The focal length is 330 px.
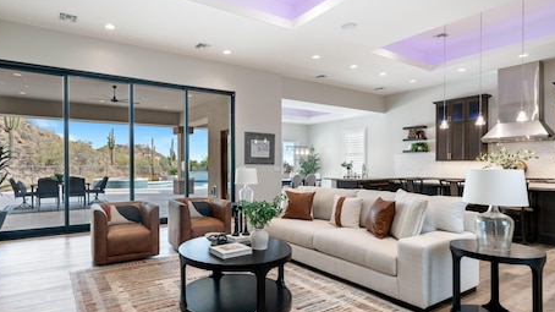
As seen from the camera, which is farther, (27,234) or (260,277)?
(27,234)

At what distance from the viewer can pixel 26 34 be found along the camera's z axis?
4.64 m

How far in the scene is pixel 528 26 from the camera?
6.49 metres

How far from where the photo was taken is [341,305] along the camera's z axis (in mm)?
2850

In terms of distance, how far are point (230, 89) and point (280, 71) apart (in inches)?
54.2

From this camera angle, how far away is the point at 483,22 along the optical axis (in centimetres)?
627

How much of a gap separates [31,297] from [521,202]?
4.09 meters

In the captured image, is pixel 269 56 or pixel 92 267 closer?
pixel 92 267

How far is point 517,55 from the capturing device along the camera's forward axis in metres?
7.06

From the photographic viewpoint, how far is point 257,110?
733 cm

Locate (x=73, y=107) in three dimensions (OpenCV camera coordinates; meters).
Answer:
(-3.92, -0.95, 5.83)

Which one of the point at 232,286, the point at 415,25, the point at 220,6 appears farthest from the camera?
the point at 415,25

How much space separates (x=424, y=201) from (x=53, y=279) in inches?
152

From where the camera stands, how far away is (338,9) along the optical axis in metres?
4.56

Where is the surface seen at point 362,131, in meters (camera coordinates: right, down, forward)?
(2.72, -0.80, 11.28)

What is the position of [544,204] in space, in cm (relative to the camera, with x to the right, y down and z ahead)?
(399, 75, 549)

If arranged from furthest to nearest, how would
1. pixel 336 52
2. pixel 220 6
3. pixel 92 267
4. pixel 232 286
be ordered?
pixel 336 52 > pixel 220 6 > pixel 92 267 > pixel 232 286

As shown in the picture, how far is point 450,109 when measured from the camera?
882 centimetres

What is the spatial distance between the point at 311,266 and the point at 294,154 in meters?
9.64

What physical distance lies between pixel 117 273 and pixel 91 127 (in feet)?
11.7

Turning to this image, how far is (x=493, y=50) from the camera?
687 centimetres

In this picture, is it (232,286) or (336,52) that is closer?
(232,286)

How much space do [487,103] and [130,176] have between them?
819 centimetres
